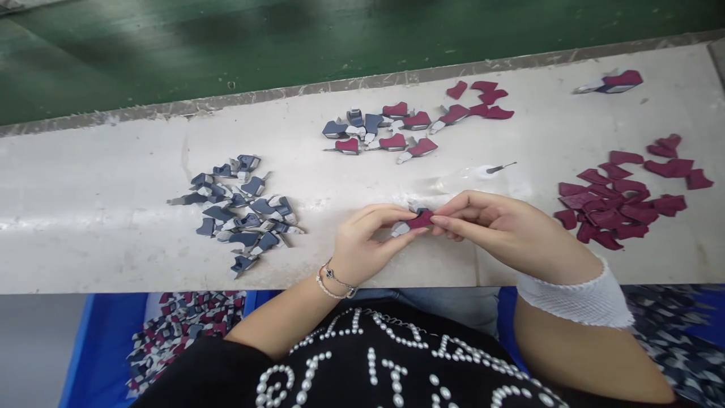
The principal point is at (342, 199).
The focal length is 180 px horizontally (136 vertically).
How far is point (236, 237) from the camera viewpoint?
0.258 metres

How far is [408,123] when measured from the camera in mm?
257

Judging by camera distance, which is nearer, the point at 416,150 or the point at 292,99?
the point at 416,150

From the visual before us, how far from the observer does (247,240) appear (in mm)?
264

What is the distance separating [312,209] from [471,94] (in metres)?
0.332

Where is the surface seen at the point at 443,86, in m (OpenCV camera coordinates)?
(0.155, -0.231, 0.272)

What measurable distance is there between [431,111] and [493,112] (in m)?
0.084

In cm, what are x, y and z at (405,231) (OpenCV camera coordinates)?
(7.0, 4.7, 20.0)

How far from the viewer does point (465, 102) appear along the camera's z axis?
265 mm

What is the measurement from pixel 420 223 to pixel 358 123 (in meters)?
0.207

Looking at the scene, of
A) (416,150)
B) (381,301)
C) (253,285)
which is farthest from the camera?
(381,301)

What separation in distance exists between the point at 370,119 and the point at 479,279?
0.336 metres

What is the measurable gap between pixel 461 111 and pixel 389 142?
115 millimetres

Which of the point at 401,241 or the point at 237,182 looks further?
the point at 237,182

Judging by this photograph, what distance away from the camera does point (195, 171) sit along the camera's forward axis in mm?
307

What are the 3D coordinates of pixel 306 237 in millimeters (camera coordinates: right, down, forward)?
(-57, 78, 275)

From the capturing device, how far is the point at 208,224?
0.920ft

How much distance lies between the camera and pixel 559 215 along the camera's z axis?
23.5 cm

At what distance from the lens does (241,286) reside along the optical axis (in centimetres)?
28.0

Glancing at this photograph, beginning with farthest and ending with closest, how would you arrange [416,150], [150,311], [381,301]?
[150,311] → [381,301] → [416,150]

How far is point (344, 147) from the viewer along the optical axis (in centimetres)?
26.7

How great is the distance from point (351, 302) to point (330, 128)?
0.386m
